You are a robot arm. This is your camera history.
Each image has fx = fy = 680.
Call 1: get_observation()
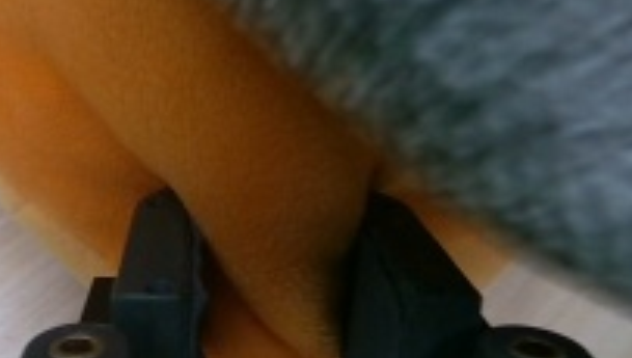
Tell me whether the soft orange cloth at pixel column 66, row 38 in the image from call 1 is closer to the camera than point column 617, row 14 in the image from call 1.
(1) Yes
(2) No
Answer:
(2)
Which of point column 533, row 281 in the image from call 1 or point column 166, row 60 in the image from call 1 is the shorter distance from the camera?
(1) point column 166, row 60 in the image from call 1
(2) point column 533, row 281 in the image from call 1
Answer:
(1)
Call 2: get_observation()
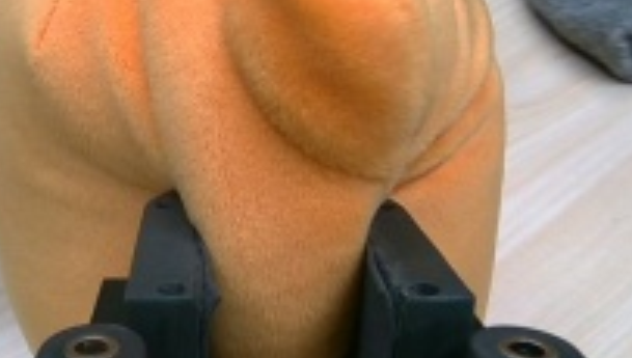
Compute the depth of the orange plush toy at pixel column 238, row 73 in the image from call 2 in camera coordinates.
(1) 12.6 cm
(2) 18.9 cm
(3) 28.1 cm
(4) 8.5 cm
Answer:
(4)
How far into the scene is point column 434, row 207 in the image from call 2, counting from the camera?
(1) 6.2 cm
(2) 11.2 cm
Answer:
(2)
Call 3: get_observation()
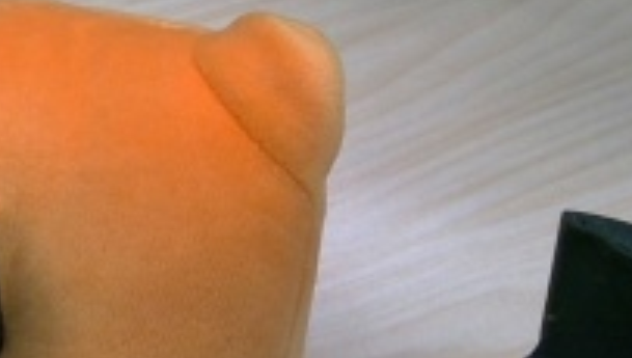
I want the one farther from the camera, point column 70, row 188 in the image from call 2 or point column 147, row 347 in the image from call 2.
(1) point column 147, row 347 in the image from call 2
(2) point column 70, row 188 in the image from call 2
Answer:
(2)
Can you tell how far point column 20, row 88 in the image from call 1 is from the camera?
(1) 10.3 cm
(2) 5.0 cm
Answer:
(1)
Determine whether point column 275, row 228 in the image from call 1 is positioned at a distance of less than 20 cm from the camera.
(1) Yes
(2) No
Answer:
(1)
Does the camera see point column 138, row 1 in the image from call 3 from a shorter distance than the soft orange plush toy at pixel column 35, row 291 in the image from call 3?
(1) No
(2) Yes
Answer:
(1)
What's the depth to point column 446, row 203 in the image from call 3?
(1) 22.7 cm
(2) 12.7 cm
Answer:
(1)
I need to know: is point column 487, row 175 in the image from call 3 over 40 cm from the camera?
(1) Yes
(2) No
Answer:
(2)
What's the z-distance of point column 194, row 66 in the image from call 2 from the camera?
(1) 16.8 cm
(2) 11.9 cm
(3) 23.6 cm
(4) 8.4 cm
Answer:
(4)
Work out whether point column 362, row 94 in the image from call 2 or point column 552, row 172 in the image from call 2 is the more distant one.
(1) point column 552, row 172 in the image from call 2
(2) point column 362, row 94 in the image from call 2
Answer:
(1)
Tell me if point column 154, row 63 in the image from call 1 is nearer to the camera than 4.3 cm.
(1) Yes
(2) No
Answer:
(2)
